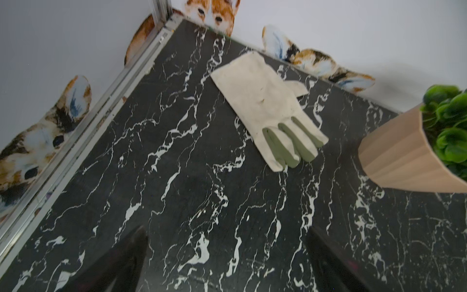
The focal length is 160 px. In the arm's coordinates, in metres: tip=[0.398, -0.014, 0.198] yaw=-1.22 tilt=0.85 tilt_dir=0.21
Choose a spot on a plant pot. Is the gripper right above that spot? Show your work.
Plant pot: at (401, 163)
Going straight down, the gripper lands at: (210, 219)
Offset right in the image: about 0.293 m
Offset up in the image: about 0.077 m
Image right, in the arm's axes = (cos(yaw), sin(yaw)) = (cos(-1.22), sin(-1.22)) = (0.344, -0.939)
Image up, in the arm's axes = (-sin(yaw), cos(yaw)) = (0.939, 0.344)
Move = offset right * image right + offset up * image up = 0.293 * (0.344, -0.939) + 0.077 * (0.939, 0.344) = (0.173, -0.249) m
New position = tip + move = (0.398, -0.014) + (0.173, -0.249) = (0.571, -0.263) m
Length of the move = sqrt(0.173^2 + (-0.249)^2) = 0.303 m
Lined up (within 0.02 m)? 0.303 >= 0.02, so no
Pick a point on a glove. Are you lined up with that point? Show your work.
Glove: at (260, 96)
Going straight down, the gripper lands at: (210, 219)
Offset right in the image: about 0.097 m
Offset up in the image: about 0.228 m
Image right, in the arm's axes = (cos(yaw), sin(yaw)) = (cos(-1.22), sin(-1.22)) = (0.344, -0.939)
Image up, in the arm's axes = (-sin(yaw), cos(yaw)) = (0.939, 0.344)
Move = offset right * image right + offset up * image up = 0.097 * (0.344, -0.939) + 0.228 * (0.939, 0.344) = (0.247, -0.013) m
New position = tip + move = (0.398, -0.014) + (0.247, -0.013) = (0.645, -0.027) m
Length of the move = sqrt(0.247^2 + (-0.013)^2) = 0.247 m
Lined up (within 0.02 m)? 0.247 >= 0.02, so no
